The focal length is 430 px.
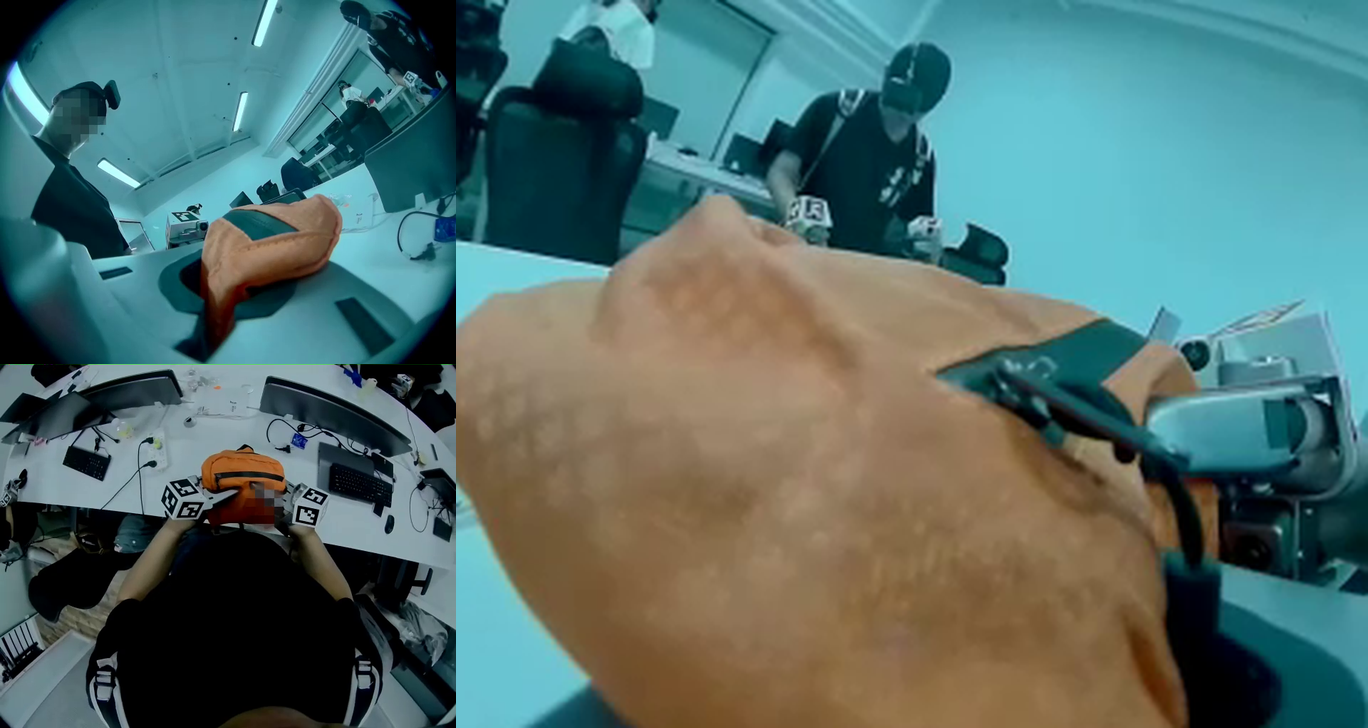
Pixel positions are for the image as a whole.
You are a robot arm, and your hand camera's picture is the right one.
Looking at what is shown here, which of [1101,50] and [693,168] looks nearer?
[1101,50]

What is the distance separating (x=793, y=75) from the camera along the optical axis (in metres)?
3.167

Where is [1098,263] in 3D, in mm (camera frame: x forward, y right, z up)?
(2225, 1018, 570)

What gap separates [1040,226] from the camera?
2.463 metres

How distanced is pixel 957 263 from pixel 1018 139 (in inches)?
42.53

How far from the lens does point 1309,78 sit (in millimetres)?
1357

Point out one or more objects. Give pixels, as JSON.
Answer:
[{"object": "orange fabric", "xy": [819, 574]}]

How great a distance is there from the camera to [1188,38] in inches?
70.73

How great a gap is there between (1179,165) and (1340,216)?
91.8cm

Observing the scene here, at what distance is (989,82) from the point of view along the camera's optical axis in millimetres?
2729

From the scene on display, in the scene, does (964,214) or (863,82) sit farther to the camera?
(863,82)

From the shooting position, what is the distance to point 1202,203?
71.62 inches

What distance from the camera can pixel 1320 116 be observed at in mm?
1346

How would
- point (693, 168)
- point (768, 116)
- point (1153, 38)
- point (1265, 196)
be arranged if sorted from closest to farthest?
point (1265, 196) < point (1153, 38) < point (693, 168) < point (768, 116)

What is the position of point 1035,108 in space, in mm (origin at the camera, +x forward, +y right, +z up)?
(2485, 708, 1679)

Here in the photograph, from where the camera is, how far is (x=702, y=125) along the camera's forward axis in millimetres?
3155

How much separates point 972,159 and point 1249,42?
1.928 metres

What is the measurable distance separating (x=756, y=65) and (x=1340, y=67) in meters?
3.893
